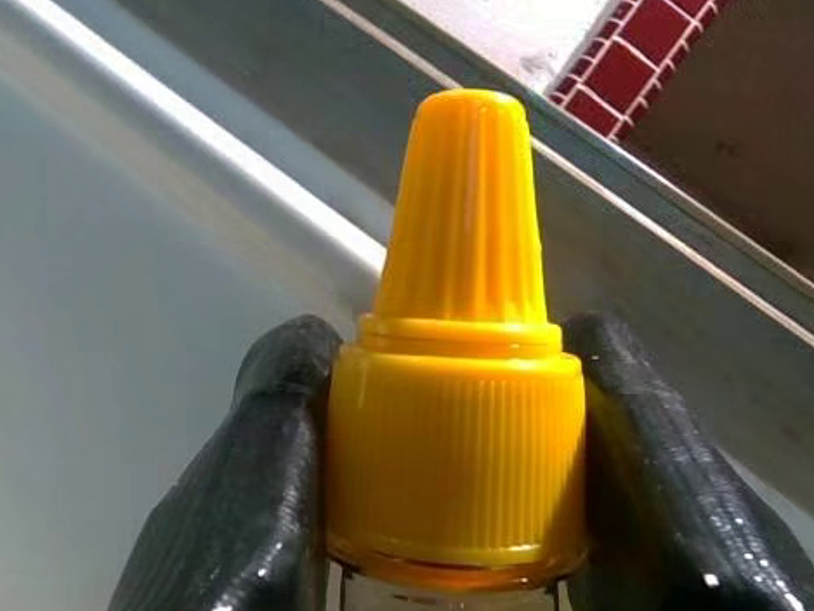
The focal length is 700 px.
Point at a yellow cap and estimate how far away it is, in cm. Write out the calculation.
Location: (455, 490)
Endpoints: (450, 92), (456, 585)
Apparent size = sqrt((456 - 450)^2 + (585 - 92)^2) = 493 px
True size: about 5.3 cm
Distance = focal length * true size / apparent size = 700 * 5.3 / 493 = 7.5 cm
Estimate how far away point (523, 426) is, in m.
0.070
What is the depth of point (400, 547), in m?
0.071
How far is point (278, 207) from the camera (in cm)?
11.9
